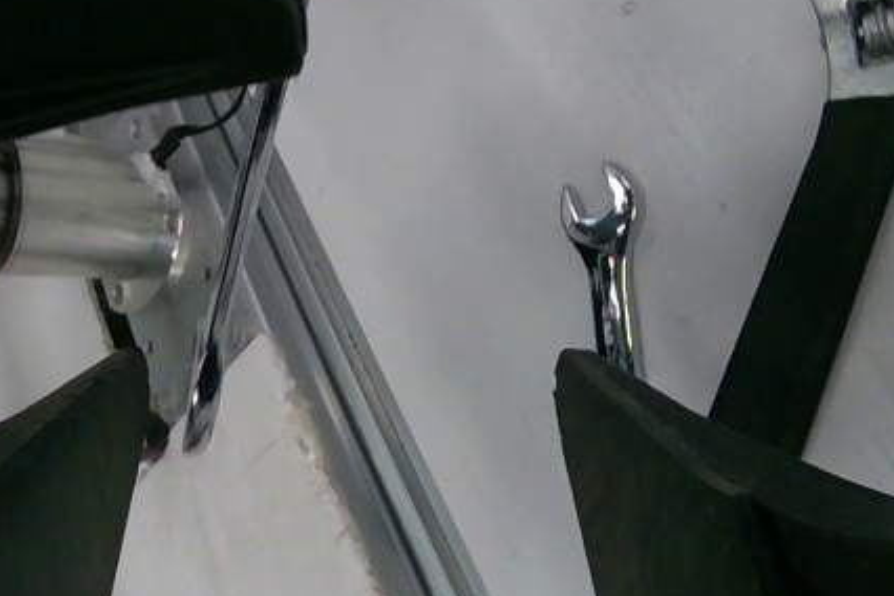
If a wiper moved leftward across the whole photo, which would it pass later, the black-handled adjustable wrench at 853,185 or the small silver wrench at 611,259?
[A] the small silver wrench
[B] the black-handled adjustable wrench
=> [A] the small silver wrench
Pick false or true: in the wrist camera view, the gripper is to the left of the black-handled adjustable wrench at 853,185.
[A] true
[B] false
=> [A] true
